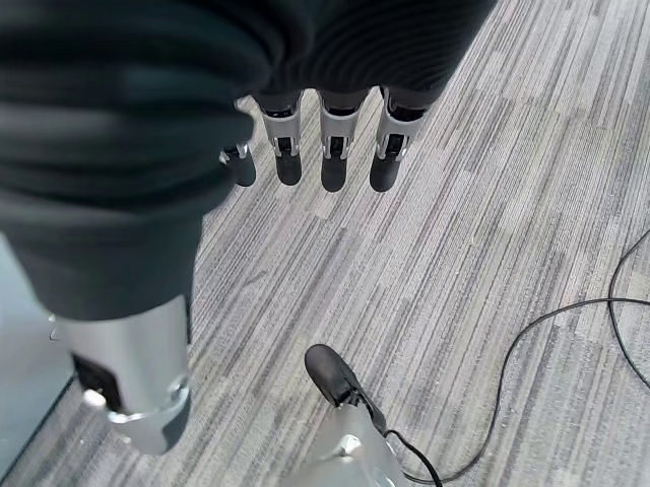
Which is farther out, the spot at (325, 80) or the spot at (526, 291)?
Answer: the spot at (526, 291)
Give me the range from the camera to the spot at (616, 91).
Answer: 0.716 m
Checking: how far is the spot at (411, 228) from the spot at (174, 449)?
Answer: 0.632 m
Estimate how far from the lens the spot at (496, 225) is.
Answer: 0.655 m
